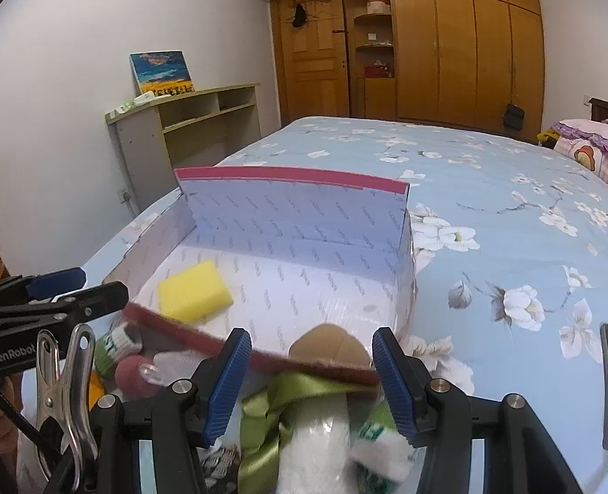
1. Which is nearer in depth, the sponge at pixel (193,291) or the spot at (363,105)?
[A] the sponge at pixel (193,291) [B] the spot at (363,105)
[A]
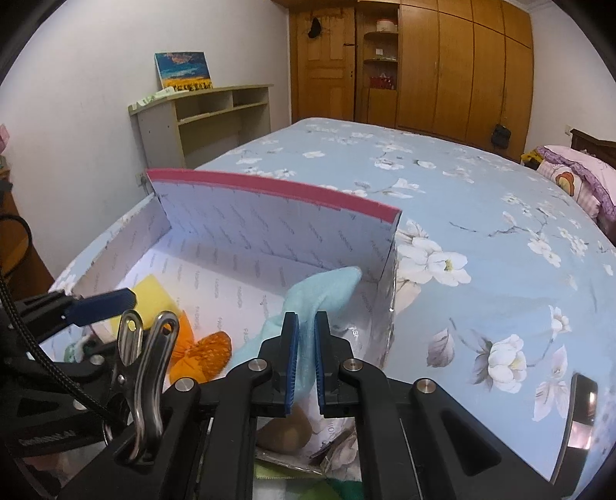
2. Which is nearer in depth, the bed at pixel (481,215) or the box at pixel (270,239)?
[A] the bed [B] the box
[B]
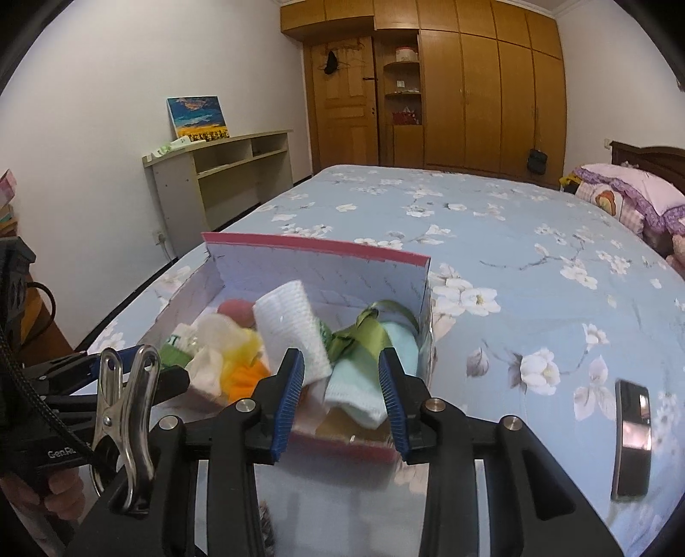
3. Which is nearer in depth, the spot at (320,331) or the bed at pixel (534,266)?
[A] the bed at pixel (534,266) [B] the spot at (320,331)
[B]
